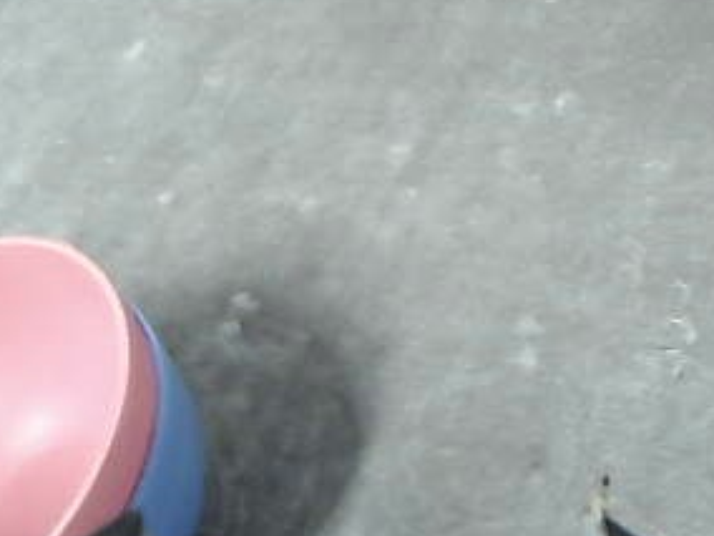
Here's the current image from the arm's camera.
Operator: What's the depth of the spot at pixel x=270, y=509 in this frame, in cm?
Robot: 39.7 cm
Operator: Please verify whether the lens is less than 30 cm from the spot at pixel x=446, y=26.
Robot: no
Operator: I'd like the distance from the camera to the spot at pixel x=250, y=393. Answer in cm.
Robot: 43.2 cm
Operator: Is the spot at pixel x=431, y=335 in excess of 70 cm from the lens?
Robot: no
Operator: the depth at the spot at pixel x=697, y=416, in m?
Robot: 0.350 m
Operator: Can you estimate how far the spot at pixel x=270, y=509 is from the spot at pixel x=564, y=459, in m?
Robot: 0.106 m
